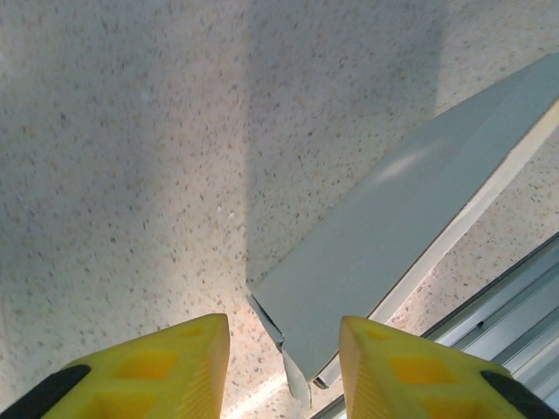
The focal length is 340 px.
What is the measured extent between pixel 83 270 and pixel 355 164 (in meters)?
0.229

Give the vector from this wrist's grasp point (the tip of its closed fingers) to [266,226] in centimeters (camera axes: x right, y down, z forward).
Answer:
(-1.1, -2.0, 17.9)

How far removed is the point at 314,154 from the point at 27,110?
0.747ft

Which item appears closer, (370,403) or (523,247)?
(370,403)

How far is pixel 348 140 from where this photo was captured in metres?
0.292

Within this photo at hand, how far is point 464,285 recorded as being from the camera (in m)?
0.286

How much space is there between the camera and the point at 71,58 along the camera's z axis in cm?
27.1

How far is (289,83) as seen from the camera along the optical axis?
0.959 ft

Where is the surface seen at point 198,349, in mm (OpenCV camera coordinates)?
(-17, 29, 70)

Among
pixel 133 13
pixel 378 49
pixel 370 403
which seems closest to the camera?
pixel 370 403

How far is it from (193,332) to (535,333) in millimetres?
328

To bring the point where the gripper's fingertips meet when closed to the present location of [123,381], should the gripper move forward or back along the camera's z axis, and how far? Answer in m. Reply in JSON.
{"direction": "back", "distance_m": 0.033}

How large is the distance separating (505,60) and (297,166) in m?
0.234

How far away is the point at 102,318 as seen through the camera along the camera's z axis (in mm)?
246

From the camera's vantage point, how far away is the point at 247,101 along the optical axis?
0.285 meters

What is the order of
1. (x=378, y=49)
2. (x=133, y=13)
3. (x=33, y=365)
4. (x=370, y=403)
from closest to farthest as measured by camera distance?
(x=370, y=403)
(x=33, y=365)
(x=133, y=13)
(x=378, y=49)

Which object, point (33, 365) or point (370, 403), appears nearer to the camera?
point (370, 403)

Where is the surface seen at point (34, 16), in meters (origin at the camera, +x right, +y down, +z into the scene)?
(-0.198, -0.156, 0.272)

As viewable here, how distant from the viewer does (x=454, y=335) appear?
0.279m

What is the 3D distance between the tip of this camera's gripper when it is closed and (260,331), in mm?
177

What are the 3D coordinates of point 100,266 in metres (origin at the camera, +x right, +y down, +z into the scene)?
(-0.133, 0.043, 0.251)

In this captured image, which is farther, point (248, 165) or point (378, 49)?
point (378, 49)

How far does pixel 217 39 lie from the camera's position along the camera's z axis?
290mm

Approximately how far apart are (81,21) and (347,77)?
22.7 cm

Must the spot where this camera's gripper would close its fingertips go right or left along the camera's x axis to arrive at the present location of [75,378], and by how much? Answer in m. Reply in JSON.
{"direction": "left", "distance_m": 0.038}

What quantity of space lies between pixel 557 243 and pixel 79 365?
375 millimetres

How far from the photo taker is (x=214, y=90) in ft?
0.928
